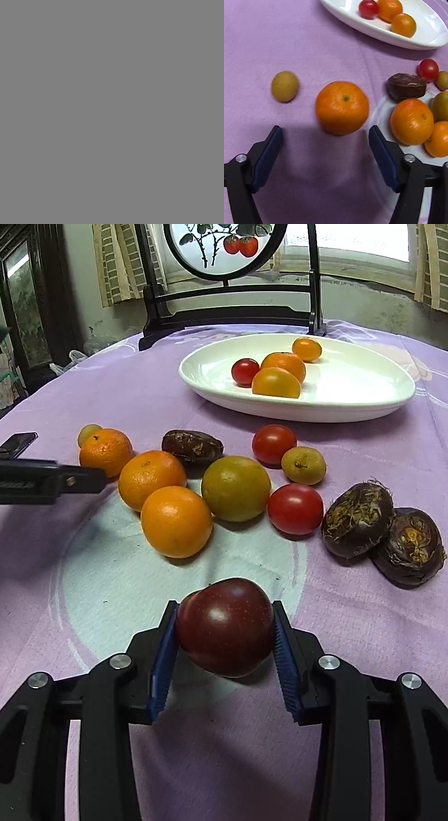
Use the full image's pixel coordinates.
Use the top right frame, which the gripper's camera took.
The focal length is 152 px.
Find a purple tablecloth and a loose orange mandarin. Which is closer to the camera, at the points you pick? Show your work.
Purple tablecloth: at (234, 46), depth ≈ 16.5 cm
Loose orange mandarin: at (342, 107), depth ≈ 10.8 cm
Compare the depths: 10.8 < 16.5
Closer: loose orange mandarin
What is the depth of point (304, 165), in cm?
11.2
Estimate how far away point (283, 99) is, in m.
0.129
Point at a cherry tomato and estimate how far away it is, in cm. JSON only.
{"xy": [368, 8], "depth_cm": 19.2}
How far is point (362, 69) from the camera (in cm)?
16.5
